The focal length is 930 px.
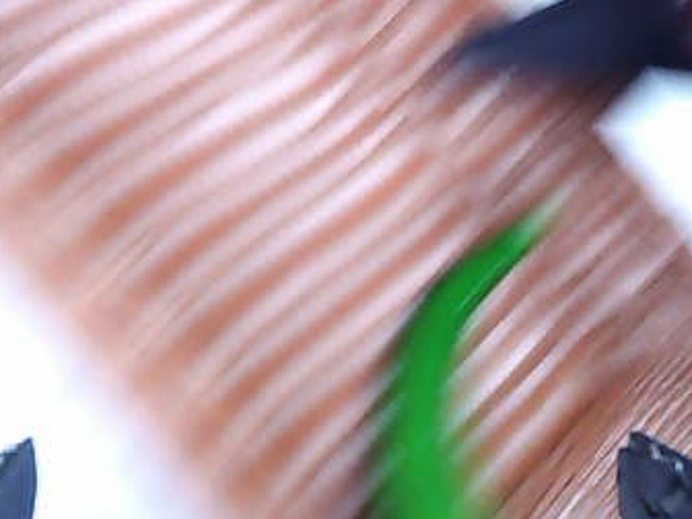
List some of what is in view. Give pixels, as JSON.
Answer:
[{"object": "basket", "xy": [130, 176]}]

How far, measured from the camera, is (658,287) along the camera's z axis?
0.390 meters

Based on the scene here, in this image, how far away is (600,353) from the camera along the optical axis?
15.31 inches

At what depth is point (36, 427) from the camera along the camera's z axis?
14.93 inches

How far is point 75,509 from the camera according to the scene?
36.7cm
